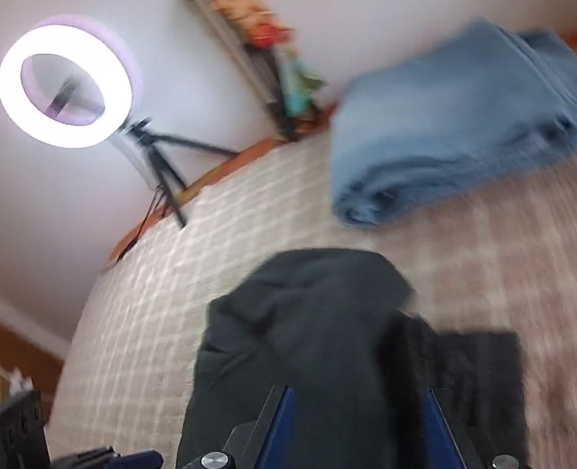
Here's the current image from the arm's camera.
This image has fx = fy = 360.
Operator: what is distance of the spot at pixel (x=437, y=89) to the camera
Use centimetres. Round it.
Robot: 34 cm.
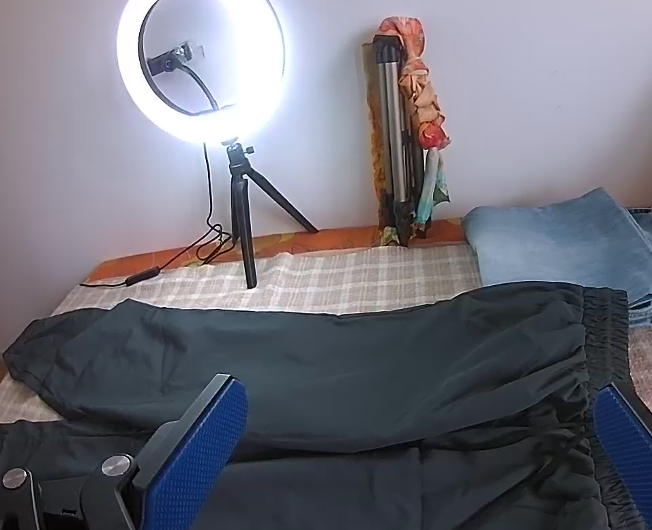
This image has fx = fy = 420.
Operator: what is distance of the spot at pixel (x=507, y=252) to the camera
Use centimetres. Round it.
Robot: 48 cm.
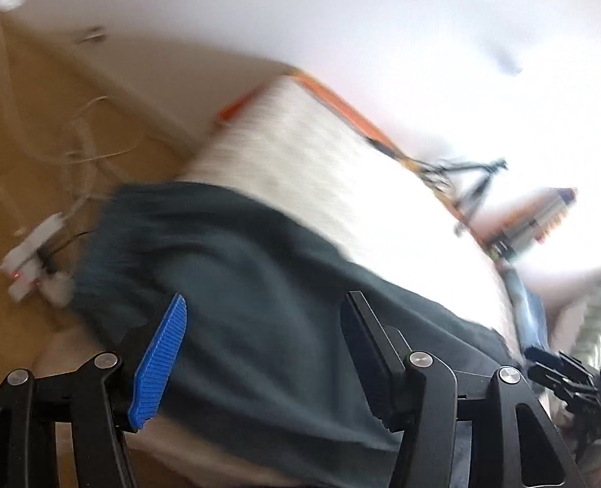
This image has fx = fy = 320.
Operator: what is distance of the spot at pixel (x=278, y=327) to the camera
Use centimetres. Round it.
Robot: 21 cm.
